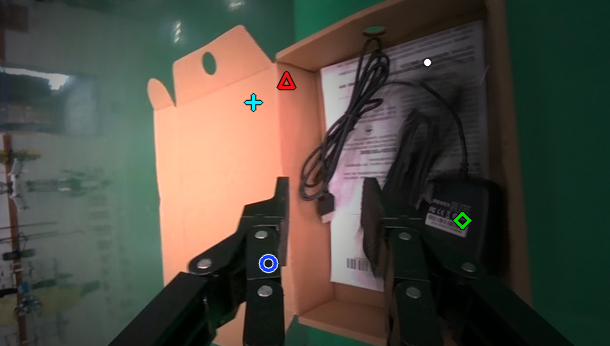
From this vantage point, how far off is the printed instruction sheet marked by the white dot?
The printed instruction sheet marked by the white dot lies at roughly 0.251 meters from the camera.
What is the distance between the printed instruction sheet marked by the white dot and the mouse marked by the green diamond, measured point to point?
The estimated distance from the mouse marked by the green diamond to the printed instruction sheet marked by the white dot is 0.112 meters.
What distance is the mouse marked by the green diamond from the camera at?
Measured from the camera, the mouse marked by the green diamond is 0.218 meters away.
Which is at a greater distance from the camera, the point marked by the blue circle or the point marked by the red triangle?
Of the point marked by the blue circle and the point marked by the red triangle, the more remote from the camera is the point marked by the red triangle.
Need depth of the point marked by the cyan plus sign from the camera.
The point marked by the cyan plus sign is at a depth of 0.332 meters.
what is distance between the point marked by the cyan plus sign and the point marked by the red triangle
A straight line from the point marked by the cyan plus sign to the point marked by the red triangle would be 0.041 meters long.
